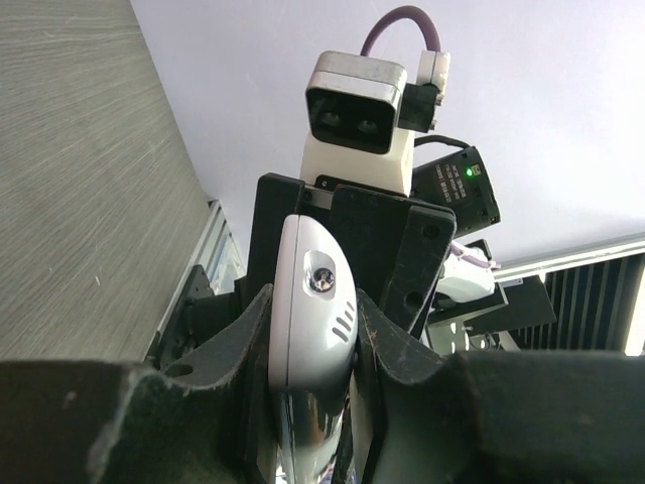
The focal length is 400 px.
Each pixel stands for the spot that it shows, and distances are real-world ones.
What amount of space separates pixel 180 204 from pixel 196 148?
14.7 cm

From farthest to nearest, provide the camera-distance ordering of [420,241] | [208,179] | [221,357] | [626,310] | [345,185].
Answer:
[626,310] → [208,179] → [345,185] → [420,241] → [221,357]

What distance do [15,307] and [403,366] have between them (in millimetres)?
282

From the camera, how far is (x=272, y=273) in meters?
0.19

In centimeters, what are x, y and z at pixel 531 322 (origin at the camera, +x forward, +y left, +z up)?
(94.9, -50.3, -18.9)

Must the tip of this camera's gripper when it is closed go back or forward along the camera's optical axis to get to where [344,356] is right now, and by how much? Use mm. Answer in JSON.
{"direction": "back", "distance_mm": 66}

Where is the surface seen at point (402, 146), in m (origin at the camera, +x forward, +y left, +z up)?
(0.190, -0.038, 0.047)

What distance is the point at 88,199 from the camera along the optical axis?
354 millimetres

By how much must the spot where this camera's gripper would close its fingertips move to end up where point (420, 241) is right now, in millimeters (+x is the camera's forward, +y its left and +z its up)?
(31, -48, 19)

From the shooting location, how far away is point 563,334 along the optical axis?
131.29 inches

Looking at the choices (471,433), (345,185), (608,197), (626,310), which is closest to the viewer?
(471,433)

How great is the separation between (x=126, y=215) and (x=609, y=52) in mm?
774

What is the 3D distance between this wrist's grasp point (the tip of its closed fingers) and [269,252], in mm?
48

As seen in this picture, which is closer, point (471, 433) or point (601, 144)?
point (471, 433)

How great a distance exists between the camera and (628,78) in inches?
26.33

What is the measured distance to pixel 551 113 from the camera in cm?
69.6

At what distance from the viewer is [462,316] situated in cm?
52.1

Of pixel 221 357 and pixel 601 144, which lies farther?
pixel 601 144

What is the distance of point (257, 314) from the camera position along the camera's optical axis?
111 millimetres

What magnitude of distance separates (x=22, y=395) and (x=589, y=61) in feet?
2.76

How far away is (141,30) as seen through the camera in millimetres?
561

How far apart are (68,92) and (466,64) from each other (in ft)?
1.89

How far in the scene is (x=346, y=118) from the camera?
0.587 ft

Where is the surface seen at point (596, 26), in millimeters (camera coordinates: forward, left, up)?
(626, -436, 348)

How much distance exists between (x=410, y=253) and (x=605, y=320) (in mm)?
3451

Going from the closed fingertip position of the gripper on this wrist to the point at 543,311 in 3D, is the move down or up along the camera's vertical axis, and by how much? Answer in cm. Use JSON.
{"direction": "down", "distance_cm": 14.2}

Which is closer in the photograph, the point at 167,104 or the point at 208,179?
the point at 167,104
